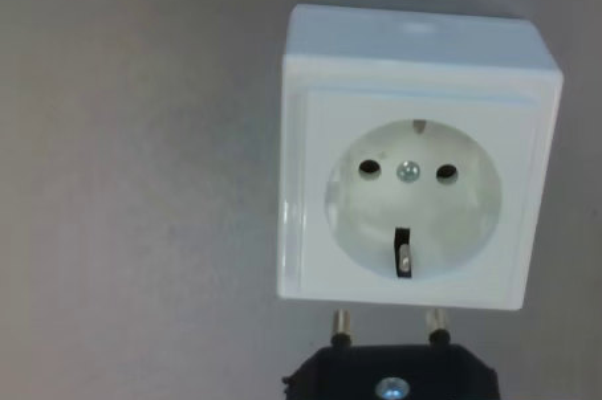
Q1. would the white socket at (x=419, y=115) be more than 3 centimeters across
A1. Yes

Q2. Give the depth of the white socket at (x=419, y=115) relative to the camera. A rough figure will do. Tell me briefly.
A2. The white socket at (x=419, y=115) sits about 17 centimeters away.

